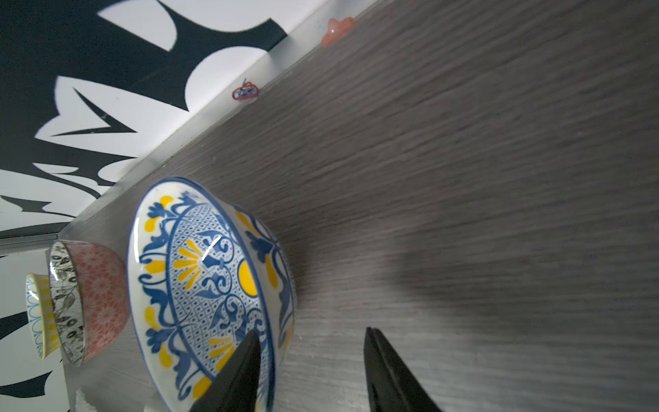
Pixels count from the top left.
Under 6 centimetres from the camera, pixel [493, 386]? no
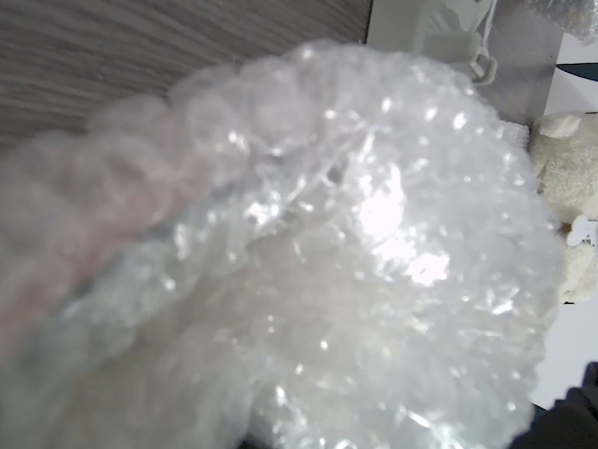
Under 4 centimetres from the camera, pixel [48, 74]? no
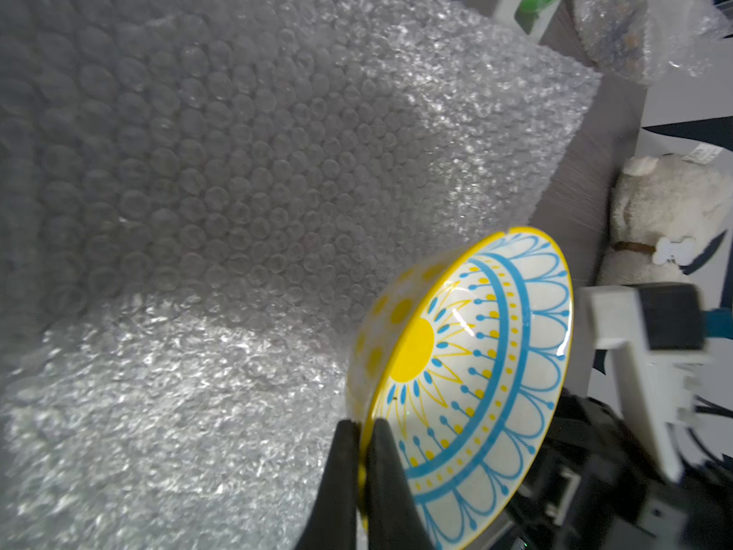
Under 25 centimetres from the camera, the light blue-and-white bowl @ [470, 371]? yes
